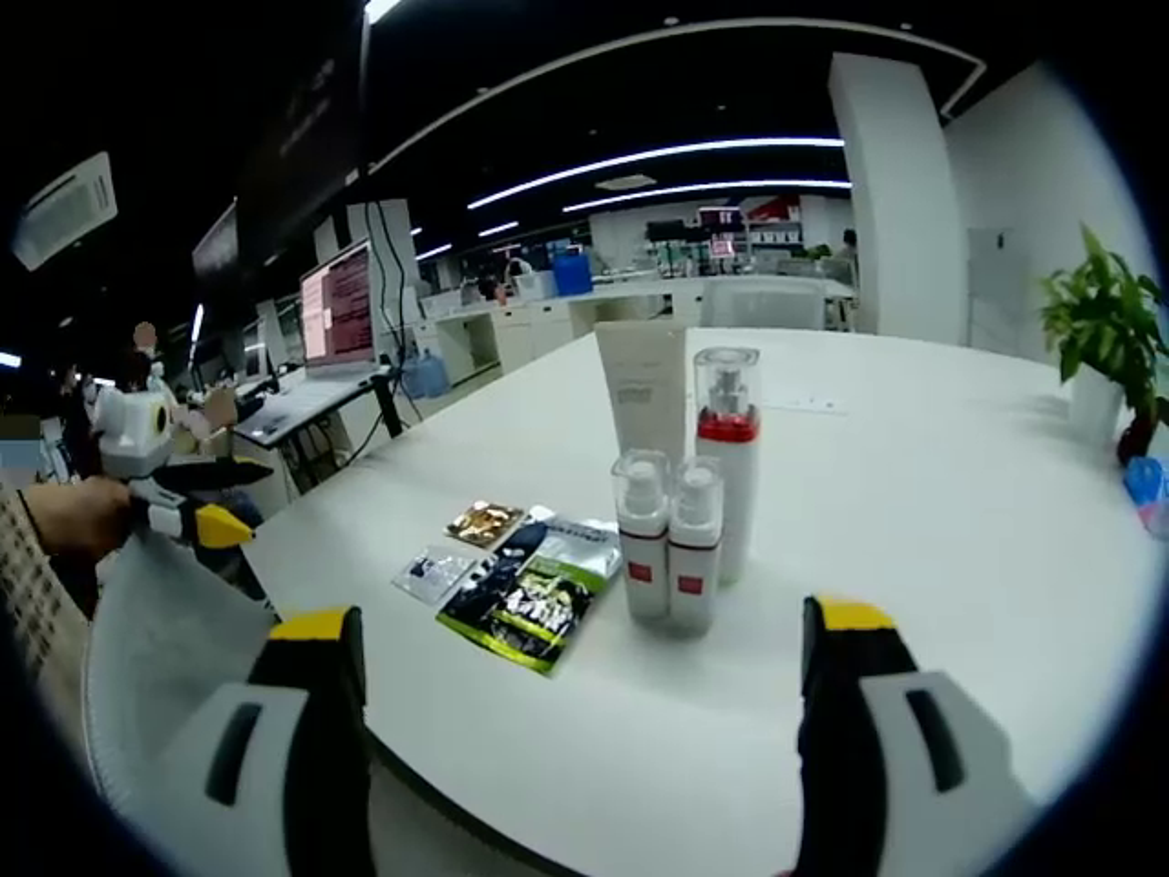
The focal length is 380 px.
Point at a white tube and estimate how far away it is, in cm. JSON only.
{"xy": [643, 393], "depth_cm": 23.6}
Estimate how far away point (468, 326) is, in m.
3.856
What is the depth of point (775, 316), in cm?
106.3
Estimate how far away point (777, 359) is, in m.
0.715
